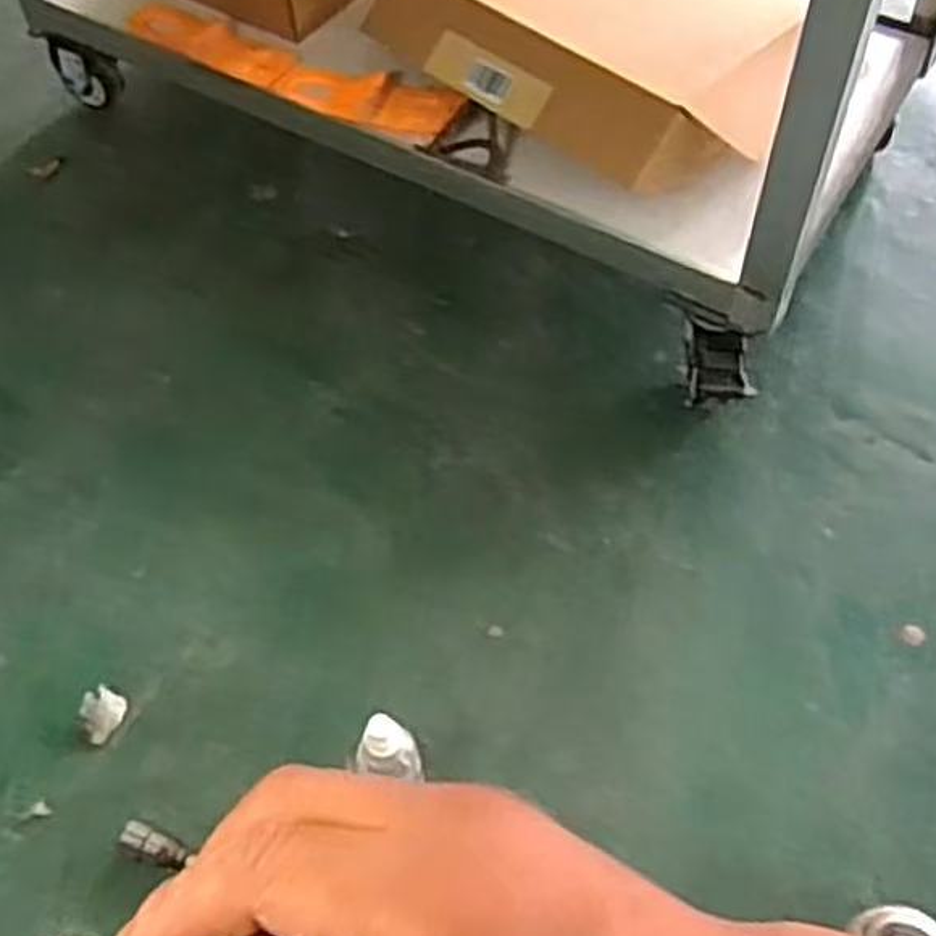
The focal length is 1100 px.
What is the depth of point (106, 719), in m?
0.856
